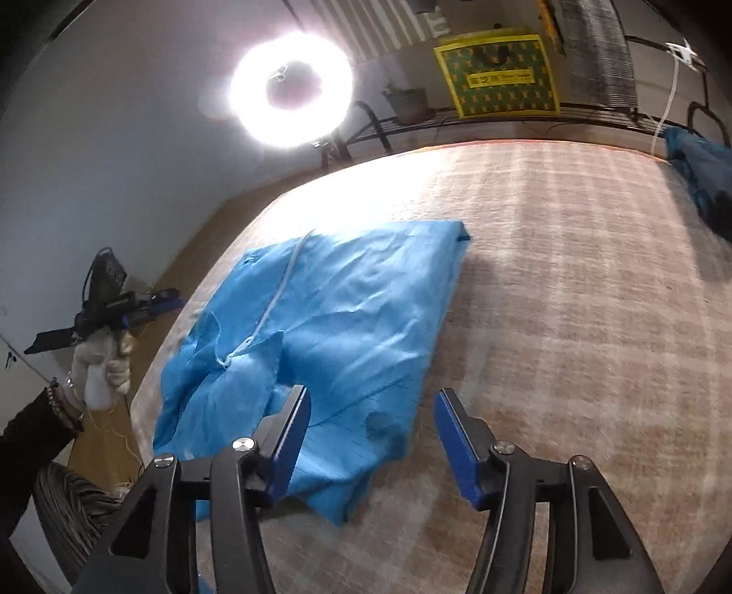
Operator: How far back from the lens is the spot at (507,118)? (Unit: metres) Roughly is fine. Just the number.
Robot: 0.60
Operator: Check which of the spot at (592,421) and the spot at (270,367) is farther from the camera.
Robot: spot at (270,367)
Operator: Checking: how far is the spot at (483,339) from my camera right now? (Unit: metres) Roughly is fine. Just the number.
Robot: 0.17
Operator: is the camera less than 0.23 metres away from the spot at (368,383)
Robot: Yes.
